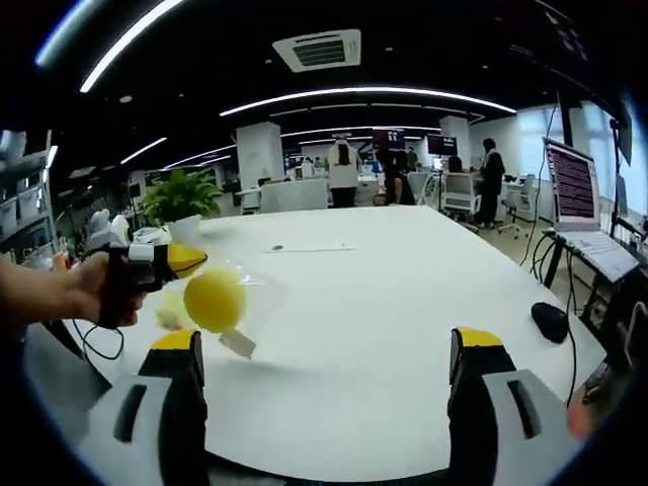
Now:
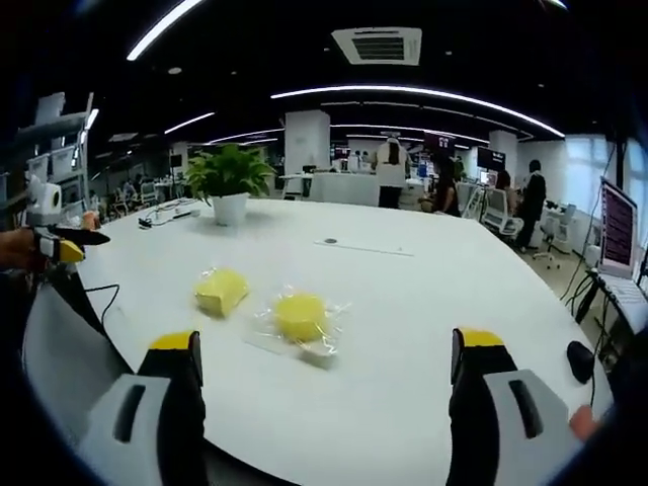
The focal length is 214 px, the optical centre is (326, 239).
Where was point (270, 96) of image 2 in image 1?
[219, 114]
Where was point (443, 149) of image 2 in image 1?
[393, 142]
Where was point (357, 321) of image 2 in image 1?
[300, 317]
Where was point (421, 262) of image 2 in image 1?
[366, 254]
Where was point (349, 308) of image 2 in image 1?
[293, 306]
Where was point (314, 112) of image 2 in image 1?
[264, 125]
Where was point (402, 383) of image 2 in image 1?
[344, 368]
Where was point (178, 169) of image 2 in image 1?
[138, 199]
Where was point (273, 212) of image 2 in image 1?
[226, 229]
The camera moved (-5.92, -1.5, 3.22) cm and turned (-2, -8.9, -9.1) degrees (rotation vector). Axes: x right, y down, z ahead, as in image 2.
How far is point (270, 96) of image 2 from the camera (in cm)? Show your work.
In image 1: (219, 114)
Lens distortion: too large to triangulate
Depth ~ 353.7 cm
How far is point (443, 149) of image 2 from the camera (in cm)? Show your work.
In image 1: (393, 142)
Lens distortion: too large to triangulate
Depth ~ 270.0 cm
